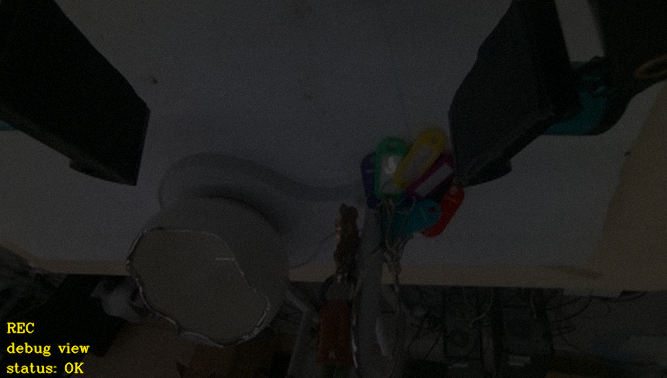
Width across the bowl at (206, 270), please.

12.5 cm

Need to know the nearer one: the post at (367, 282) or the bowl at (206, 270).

The post is closer.

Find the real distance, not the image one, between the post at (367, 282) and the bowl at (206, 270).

Best guess: 18.8 cm.

